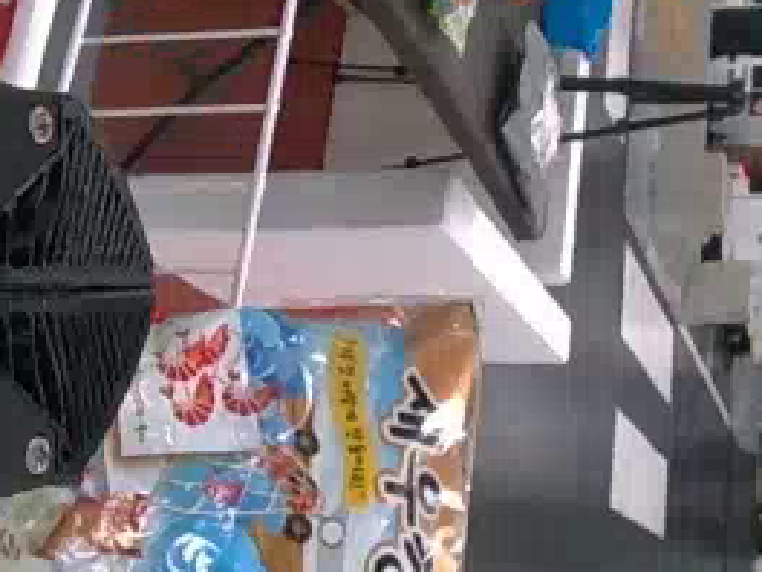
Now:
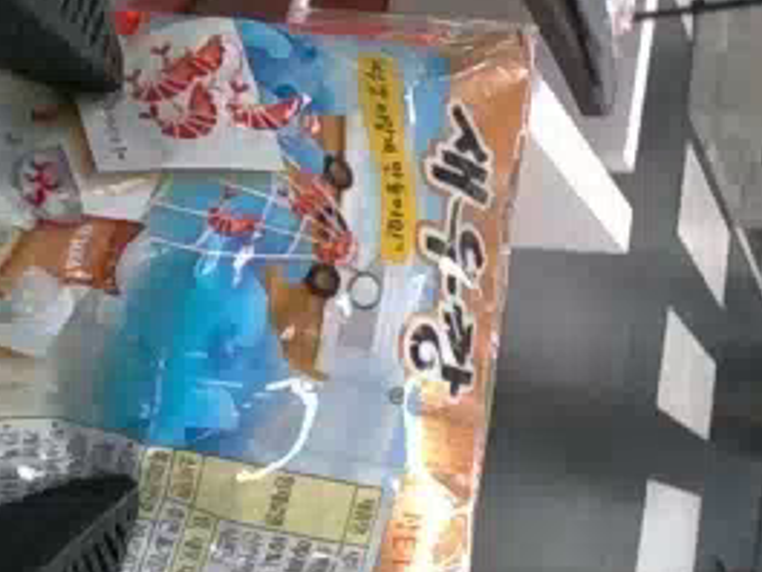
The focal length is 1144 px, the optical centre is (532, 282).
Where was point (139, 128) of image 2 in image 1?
[159, 407]
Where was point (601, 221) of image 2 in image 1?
[542, 335]
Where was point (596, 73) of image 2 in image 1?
[526, 201]
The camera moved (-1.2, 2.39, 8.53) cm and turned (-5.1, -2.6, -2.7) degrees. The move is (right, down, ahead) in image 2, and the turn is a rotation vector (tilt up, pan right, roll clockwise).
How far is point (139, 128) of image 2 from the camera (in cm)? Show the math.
In image 1: (159, 407)
Lens distortion: small
Without the rotation = (159, 407) rotated by (5.1, 2.6, 2.7) degrees = (214, 288)
Disparity in y = 288 - 128 = 160 px
Pixels from centre = 288 - 282 = 6 px
Depth = (focal length * move down - pixels from centre * move ahead) / disparity = (1144 * 2.39 - 6 * 8.53) / 160 = (2734.16 - 51.18) / 160 = 2682.98 / 160 = 16.8 cm
